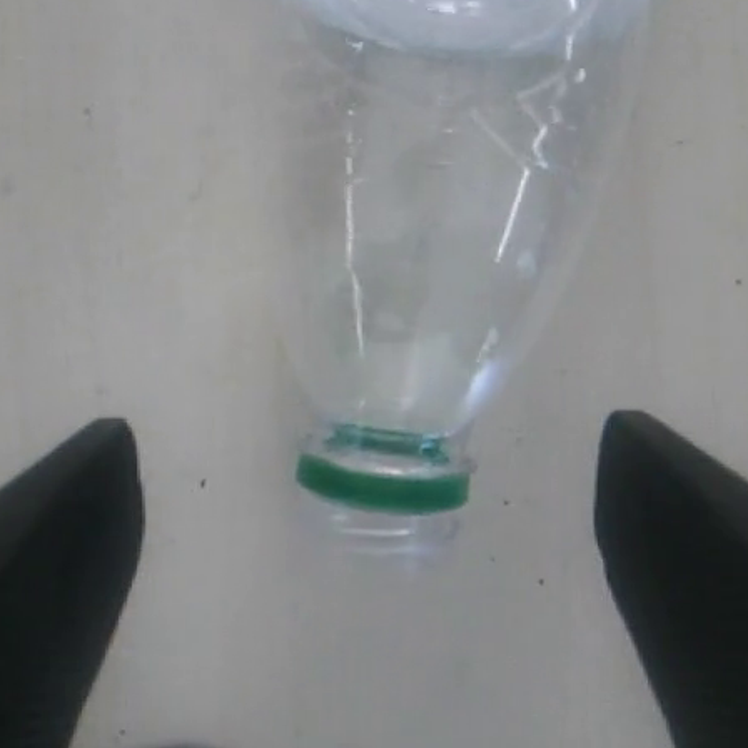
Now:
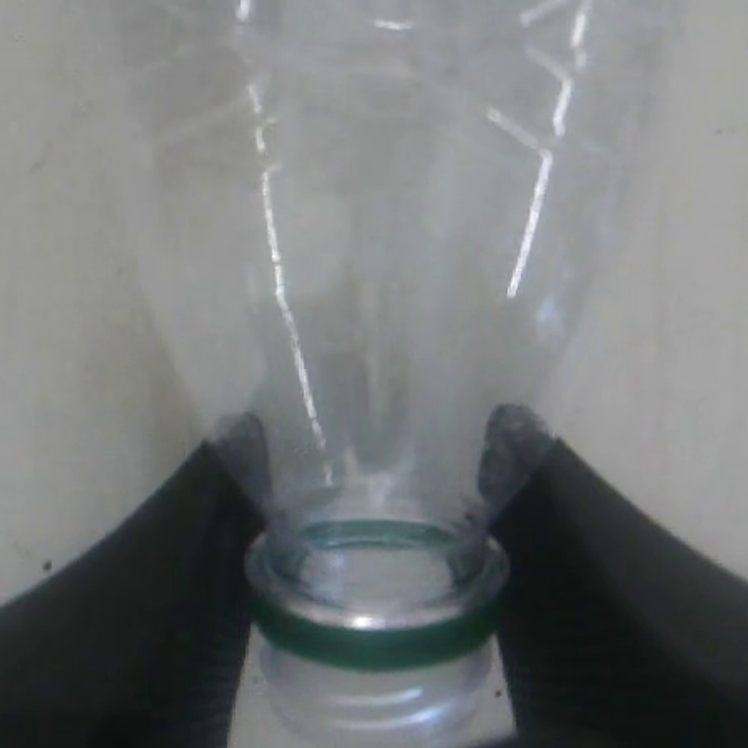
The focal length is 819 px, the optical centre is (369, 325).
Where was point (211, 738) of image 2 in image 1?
on the gripper
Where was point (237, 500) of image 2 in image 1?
on the gripper
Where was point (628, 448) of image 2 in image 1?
[638, 388]
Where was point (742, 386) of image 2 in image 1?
[723, 337]
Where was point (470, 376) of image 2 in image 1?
[513, 341]
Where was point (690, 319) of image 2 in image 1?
[678, 288]
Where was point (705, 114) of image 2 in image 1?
[674, 136]
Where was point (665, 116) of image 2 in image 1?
[644, 140]
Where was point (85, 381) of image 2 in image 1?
[237, 356]
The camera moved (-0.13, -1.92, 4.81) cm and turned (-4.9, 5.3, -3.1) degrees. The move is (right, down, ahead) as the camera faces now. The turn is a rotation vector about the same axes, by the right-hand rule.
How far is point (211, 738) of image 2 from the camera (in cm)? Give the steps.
Match in image 1: it moves with the camera, so can't triangulate
Depth ≈ 9.5 cm
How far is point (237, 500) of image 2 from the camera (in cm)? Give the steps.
Match in image 1: it moves with the camera, so can't triangulate
Depth ≈ 10.6 cm
